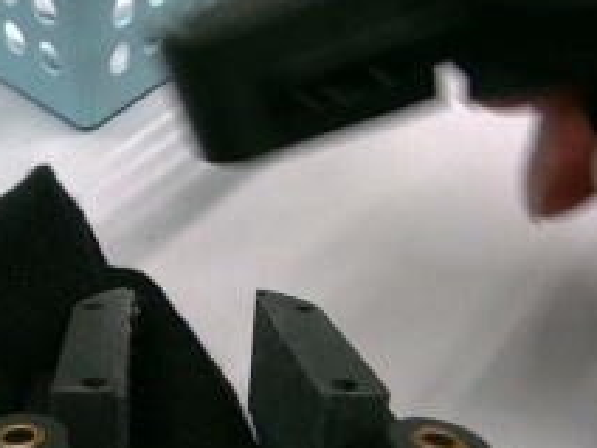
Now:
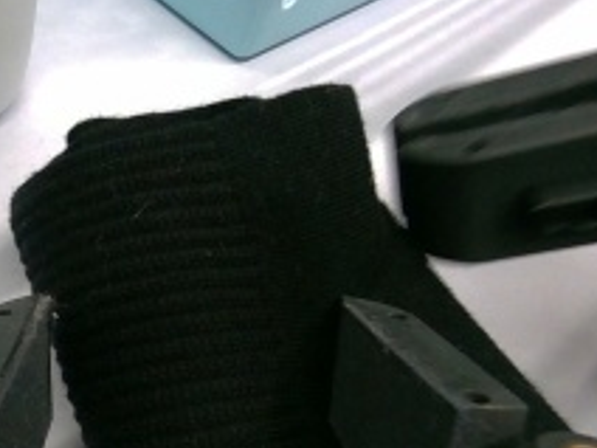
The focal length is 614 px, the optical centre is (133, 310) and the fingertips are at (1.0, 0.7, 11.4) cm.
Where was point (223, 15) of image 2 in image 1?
[58, 90]
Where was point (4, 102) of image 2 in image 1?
out of view
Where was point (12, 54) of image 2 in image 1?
out of view
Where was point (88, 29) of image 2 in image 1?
out of view
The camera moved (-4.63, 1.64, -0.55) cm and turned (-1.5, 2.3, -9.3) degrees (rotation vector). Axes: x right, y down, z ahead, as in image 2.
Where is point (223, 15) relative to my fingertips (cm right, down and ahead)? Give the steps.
Match in image 1: (58, 90)
Lens distortion: small
Corrected for the turn = (58, 90) rotated by (1.5, -2.3, 9.3) degrees = (71, 59)
Parallax in x = 71 - 223 = -152 px
Pixels from centre = 71 - 133 = -62 px
Depth = (focal length × move right - pixels from centre × move ahead) / parallax = (614 × (-4.63) - (-62) × (-0.55)) / (-152) = (-2842.82 - 34.1) / (-152) = -2876.92 / (-152) = 18.9 cm
Right of the camera = (x - centre x) × depth / focal length = (223 - 133) × 18.9 / 614 = 2.8 cm
Down from the camera = (y - centre y) × depth / focal length = (15 - 310) × 18.9 / 614 = -9.1 cm
From the fingertips = (right, down, depth) - fingertips = (2.8, -9.1, 18.9) - (1.0, 0.7, 11.4) = (1.8, -9.8, 7.5) cm
If I closed now, would that point be between the fingertips? no
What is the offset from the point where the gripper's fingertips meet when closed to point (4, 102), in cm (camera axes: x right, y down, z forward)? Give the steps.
Match in image 1: out of view, so can't triangulate
Depth by eye ≈ 15.5 cm
Right of the camera = (x - centre x) × depth / focal length = (4 - 133) × 15.5 / 614 = -3.3 cm
Down from the camera = (y - centre y) × depth / focal length = (102 - 310) × 15.5 / 614 = -5.3 cm
From the fingertips = (right, down, depth) - fingertips = (-3.3, -5.3, 15.5) - (1.0, 0.7, 11.4) = (-4.3, -6.0, 4.1) cm
If I closed now, would that point be between the fingertips? no
